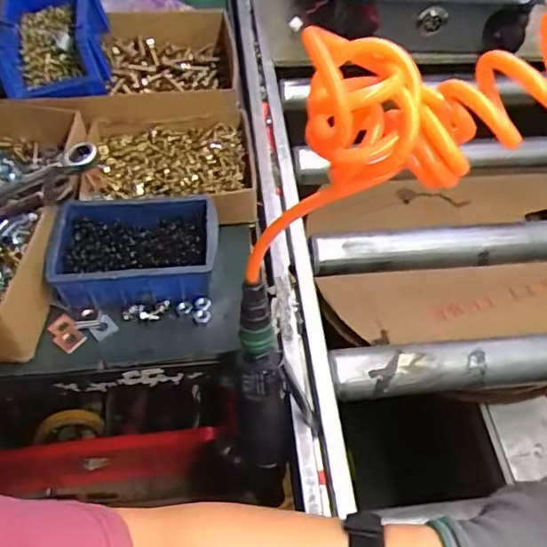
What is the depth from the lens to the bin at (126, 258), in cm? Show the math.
Edge pixels: (45, 257), (217, 250)
Actual span parallel to the image plane ≈ 15.9 cm
Apparent span = √((217 − 45)² + (257 − 250)²) = 172 px
Focal length ≈ 540 px
Distance = focal length × actual span ÷ apparent span = 540 × 15.9 ÷ 172 = 49.9 cm
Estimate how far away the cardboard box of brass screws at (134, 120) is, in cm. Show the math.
Edge pixels: (26, 102), (237, 92)
Actual span parallel to the image plane ≈ 21.9 cm
Apparent span = √((237 − 26)² + (102 − 92)²) = 211 px
Distance = focal length × actual span ÷ apparent span = 540 × 21.9 ÷ 211 = 56.0 cm
